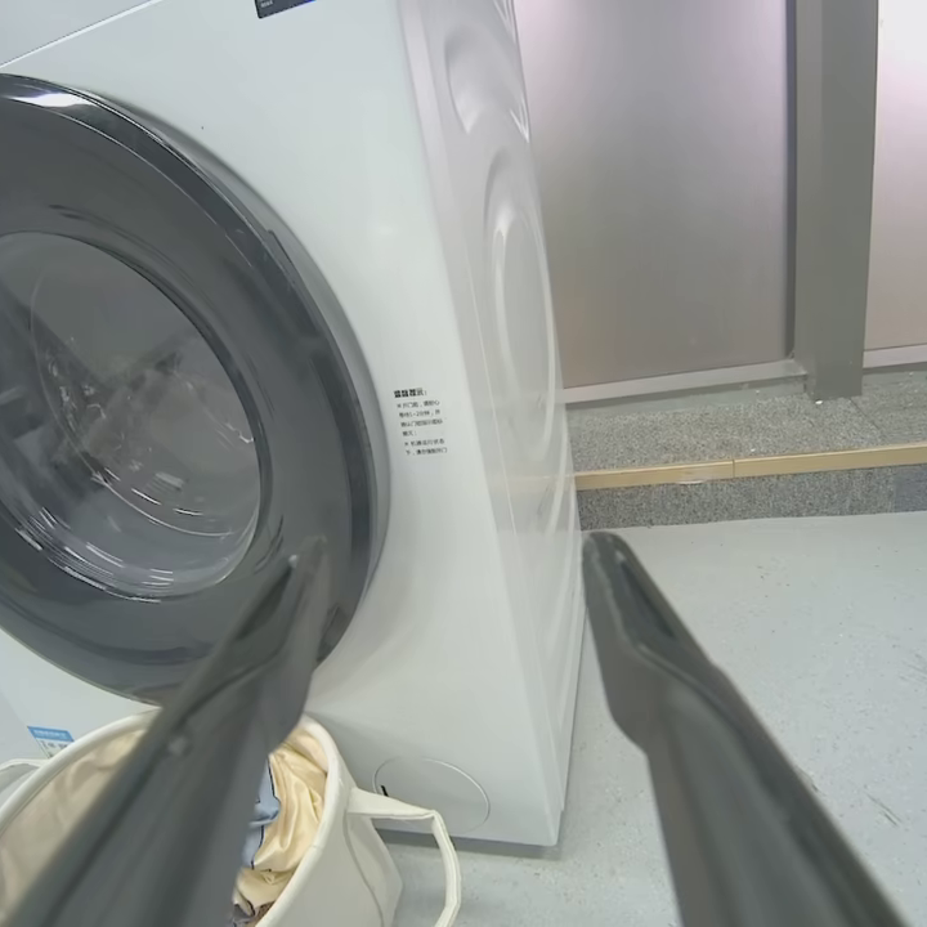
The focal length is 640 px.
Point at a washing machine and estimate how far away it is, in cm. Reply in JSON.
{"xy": [143, 227], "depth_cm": 40.4}
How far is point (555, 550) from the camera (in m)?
0.72
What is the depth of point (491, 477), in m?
0.46
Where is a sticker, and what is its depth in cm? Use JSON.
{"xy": [417, 407], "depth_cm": 43.5}
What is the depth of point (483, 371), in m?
0.45
